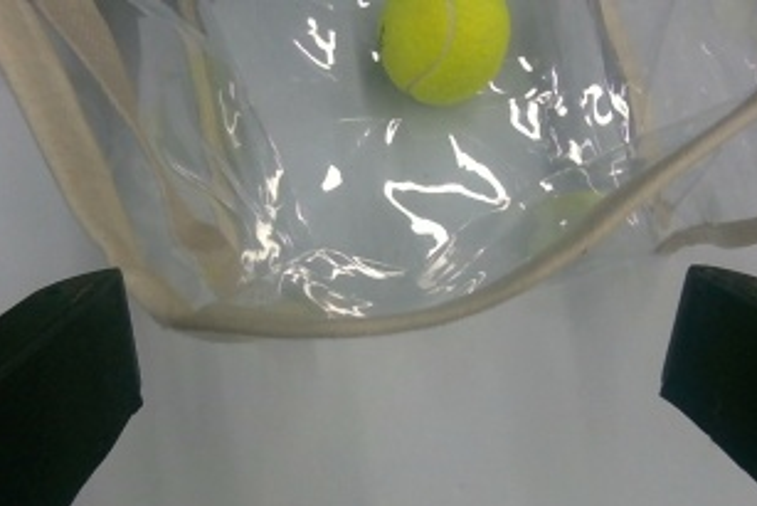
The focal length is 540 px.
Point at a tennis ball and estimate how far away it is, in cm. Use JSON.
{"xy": [445, 35], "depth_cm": 25.2}
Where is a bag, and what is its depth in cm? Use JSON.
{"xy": [302, 206], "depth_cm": 30.0}
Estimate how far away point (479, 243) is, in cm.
30.3
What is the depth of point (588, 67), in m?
0.32
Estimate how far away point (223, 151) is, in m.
0.29
